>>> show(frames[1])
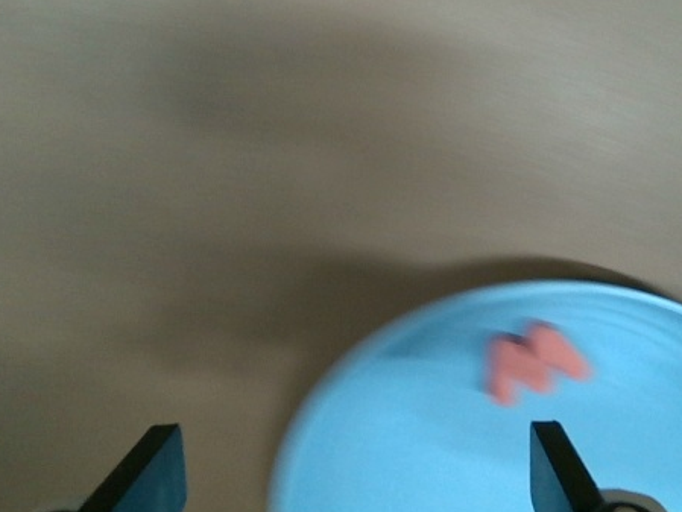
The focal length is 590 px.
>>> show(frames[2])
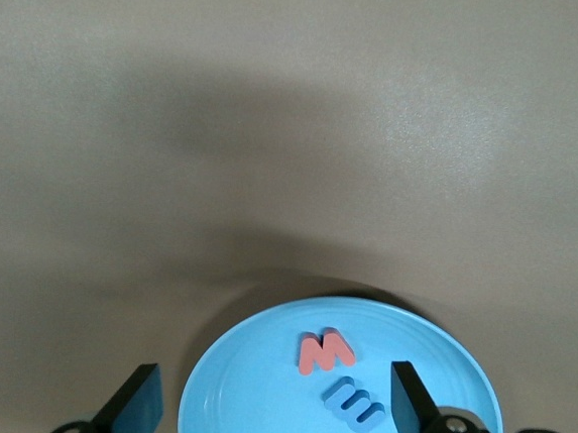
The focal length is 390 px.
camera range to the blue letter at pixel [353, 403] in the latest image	25 cm.
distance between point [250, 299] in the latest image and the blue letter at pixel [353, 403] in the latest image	9 cm.
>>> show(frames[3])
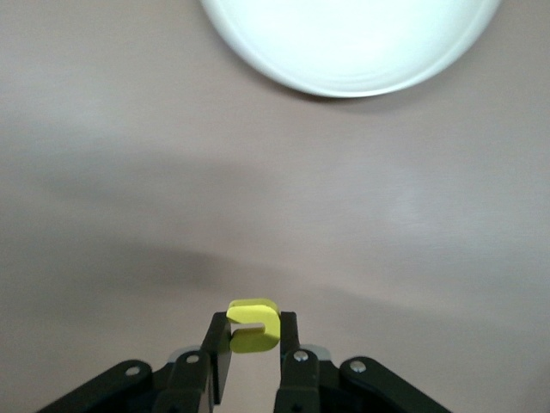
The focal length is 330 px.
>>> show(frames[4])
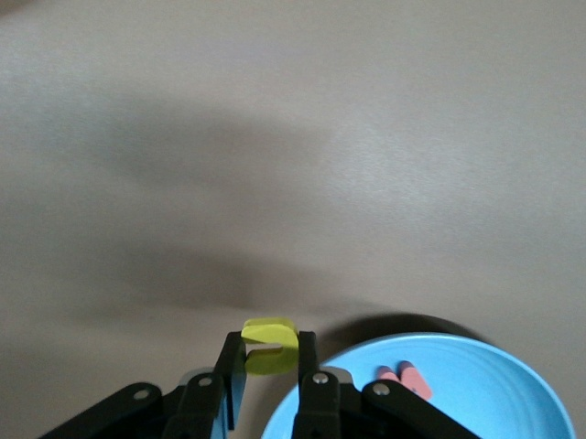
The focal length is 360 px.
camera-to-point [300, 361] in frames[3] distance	11 cm.
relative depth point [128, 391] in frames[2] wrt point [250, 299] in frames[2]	-12 cm.
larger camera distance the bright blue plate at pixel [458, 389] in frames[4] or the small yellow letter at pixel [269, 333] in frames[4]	The bright blue plate.
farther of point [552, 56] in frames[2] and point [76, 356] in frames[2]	Point [76, 356] in frames[2].
